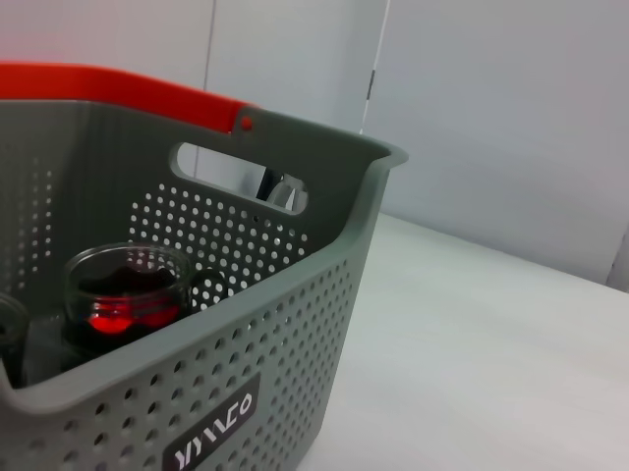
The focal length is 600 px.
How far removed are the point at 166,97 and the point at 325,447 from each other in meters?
0.261

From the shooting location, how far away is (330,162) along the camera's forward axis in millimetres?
376

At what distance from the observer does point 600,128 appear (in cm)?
77.9

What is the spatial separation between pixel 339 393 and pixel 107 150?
0.807ft

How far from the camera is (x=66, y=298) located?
0.341 m

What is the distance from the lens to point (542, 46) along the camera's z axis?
782mm

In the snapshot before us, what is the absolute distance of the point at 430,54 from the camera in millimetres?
839

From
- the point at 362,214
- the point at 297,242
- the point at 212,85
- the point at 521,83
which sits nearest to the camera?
the point at 362,214

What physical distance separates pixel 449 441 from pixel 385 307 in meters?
0.200

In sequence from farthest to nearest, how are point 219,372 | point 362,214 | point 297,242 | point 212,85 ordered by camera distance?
point 212,85
point 297,242
point 362,214
point 219,372

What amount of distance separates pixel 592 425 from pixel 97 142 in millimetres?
427

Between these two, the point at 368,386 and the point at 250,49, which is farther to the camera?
the point at 250,49

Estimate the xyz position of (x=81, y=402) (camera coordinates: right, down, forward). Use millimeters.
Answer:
(-55, 40, 147)

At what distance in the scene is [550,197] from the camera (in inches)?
32.51

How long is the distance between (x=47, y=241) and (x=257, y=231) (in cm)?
15.3

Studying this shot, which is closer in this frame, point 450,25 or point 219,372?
point 219,372

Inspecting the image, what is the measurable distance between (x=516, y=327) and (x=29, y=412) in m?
0.550

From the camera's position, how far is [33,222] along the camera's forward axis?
42.2 centimetres

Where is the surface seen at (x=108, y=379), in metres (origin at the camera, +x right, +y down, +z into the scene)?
(-0.051, 0.036, 0.154)

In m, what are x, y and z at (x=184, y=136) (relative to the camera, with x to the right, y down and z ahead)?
(-0.088, -0.073, 0.426)

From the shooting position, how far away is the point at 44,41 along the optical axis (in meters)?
0.410

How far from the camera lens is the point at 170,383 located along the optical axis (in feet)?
0.623

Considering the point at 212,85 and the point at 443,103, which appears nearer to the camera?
the point at 212,85
